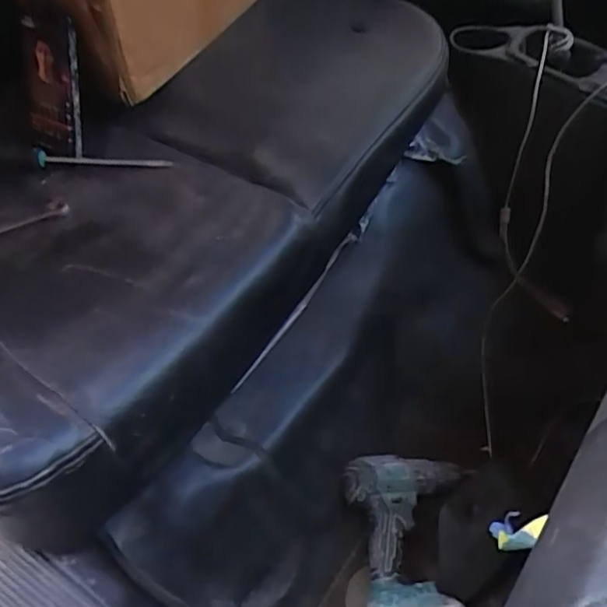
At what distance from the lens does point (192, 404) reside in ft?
1.723

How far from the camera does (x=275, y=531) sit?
67.4cm

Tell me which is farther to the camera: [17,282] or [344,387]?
[344,387]

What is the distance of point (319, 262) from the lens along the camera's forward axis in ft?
2.194

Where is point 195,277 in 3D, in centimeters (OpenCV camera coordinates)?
(-10.2, -2.5, 56.2)

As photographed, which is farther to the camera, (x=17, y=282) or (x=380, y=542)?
(x=380, y=542)

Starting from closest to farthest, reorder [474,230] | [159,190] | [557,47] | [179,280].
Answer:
[179,280] → [159,190] → [557,47] → [474,230]

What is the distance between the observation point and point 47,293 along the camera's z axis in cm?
55.9

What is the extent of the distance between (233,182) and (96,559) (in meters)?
0.409

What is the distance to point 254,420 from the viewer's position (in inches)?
25.65

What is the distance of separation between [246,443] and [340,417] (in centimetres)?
13.3

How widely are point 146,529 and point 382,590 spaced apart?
0.270 m

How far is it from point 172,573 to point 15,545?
0.484 ft

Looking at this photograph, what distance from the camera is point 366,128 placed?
61.1 centimetres

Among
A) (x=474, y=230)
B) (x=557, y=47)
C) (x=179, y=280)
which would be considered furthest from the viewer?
(x=474, y=230)

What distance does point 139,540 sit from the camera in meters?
0.572

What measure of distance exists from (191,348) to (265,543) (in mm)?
276

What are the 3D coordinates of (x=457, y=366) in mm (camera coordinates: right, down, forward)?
(200, 83, 772)

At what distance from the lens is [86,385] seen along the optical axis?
481 mm

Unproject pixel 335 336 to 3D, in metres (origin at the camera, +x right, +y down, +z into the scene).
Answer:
(0.038, 0.039, 0.700)

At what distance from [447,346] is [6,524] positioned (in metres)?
0.524

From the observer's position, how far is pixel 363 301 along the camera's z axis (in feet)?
2.319

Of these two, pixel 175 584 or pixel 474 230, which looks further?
pixel 474 230
